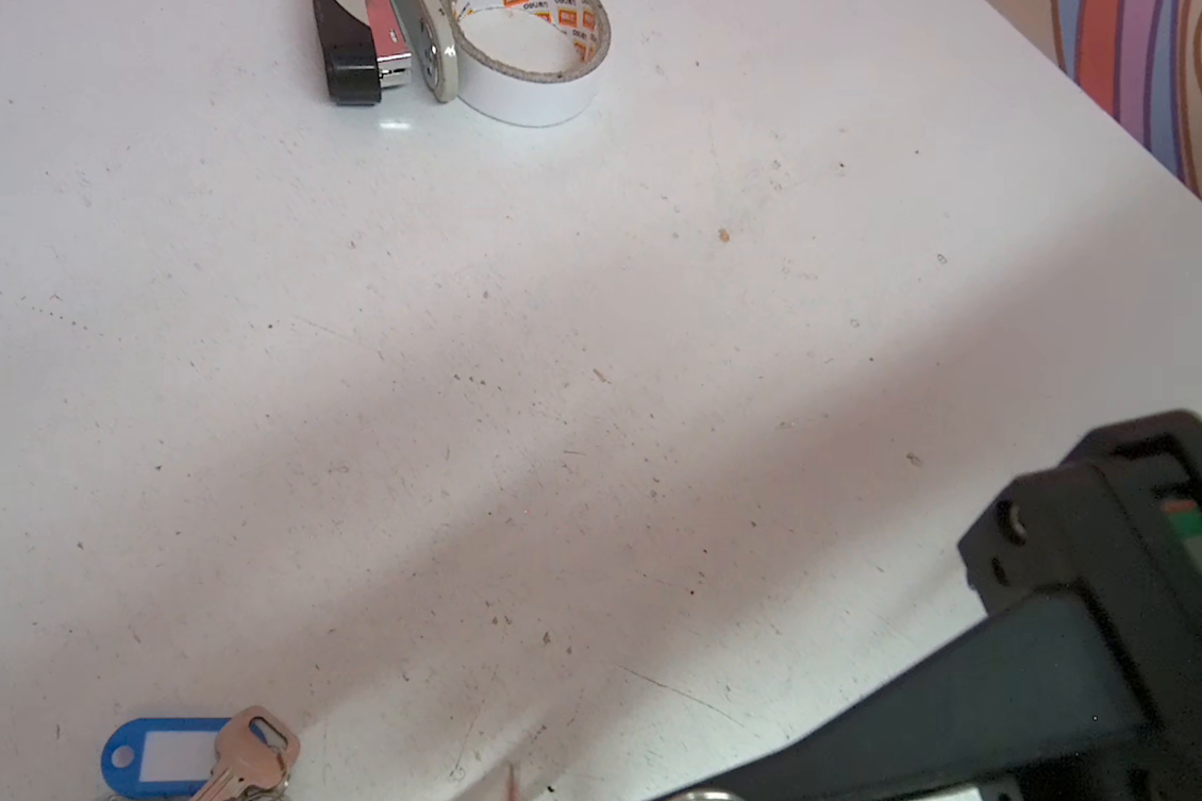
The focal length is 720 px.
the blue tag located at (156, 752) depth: 22.1 cm
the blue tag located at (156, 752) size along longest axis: 3.4 cm
